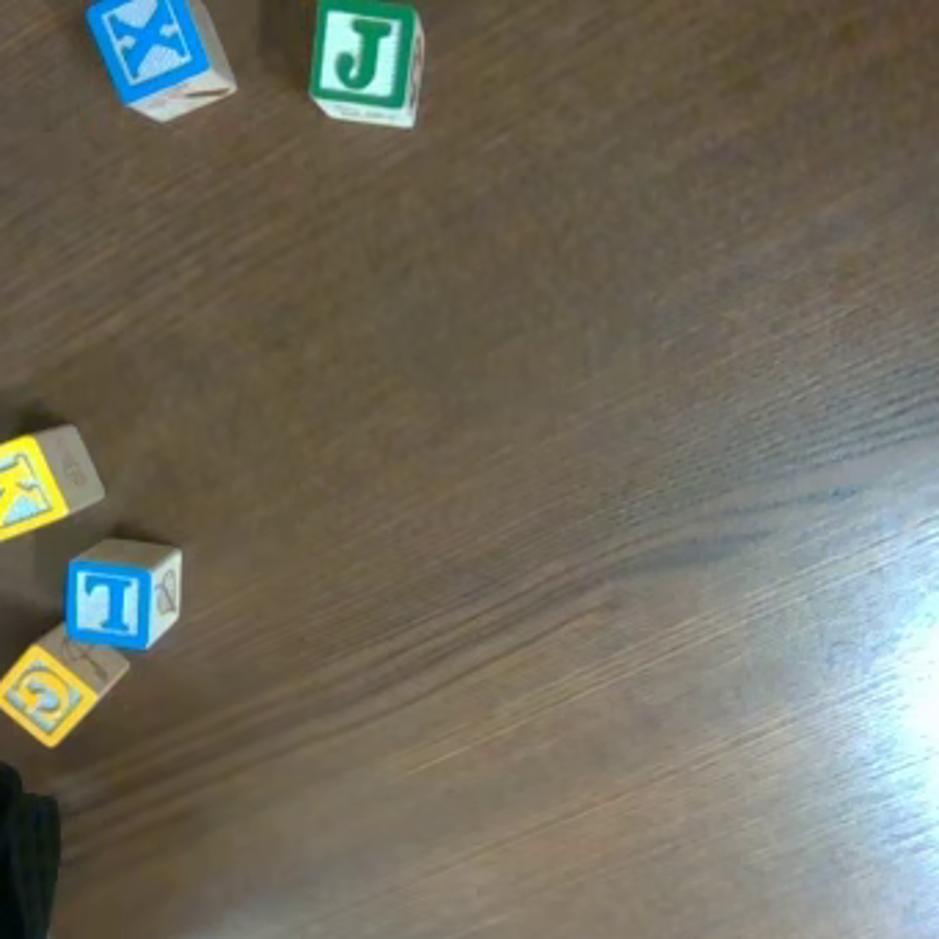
Q1. Suppose the wooden block at [31, 480] is pushed on its right side, camera view. Does it slide toward the green-lettered block at [370, 59]?
(A) no
(B) yes
A1. (A) no

Q2. Scanning the photo from top to bottom, which of the wooden block at [31, 480] or the green-lettered block at [370, 59] would you reach last?
(A) the green-lettered block
(B) the wooden block
A2. (B) the wooden block

Q3. If the arm swaps the places of the wooden block at [31, 480] and the green-lettered block at [370, 59], which way does the wooden block at [31, 480] travel in the image, right or left?
(A) left
(B) right
A3. (B) right

